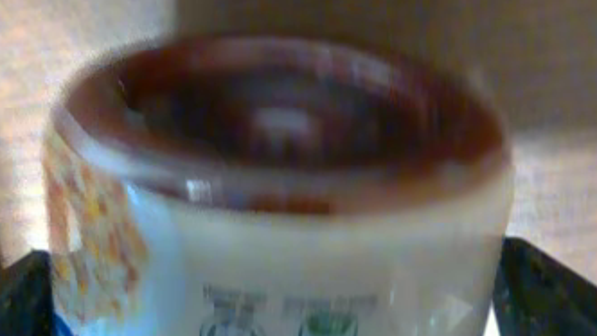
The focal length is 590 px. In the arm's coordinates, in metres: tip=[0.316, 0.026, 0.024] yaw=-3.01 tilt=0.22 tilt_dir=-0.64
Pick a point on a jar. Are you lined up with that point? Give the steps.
Jar: pixel (365, 223)
Spot straight below the gripper: (292, 196)
Error right in the picture: about 0.016 m
Error up in the picture: about 0.026 m (measured in the arm's xy plane; from this camera angle, the point appears below the landing spot)
Picture right, in the arm's axes = (cos(yaw), sin(yaw)) = (cos(-3.01), sin(-3.01)) = (-0.991, -0.131)
Picture up, in the arm's axes = (-sin(yaw), cos(yaw)) = (0.131, -0.991)
Move = error right * picture right + error up * picture up = 0.016 * (-0.991, -0.131) + 0.026 * (0.131, -0.991) = (-0.012, -0.028) m
Target = tip + move = (0.316, 0.026) + (-0.012, -0.028) = (0.304, -0.002) m
Distance to move = sqrt((-0.012)^2 + (-0.028)^2) = 0.030 m
Lined up (within 0.02 m)? 0.030 >= 0.02, so no
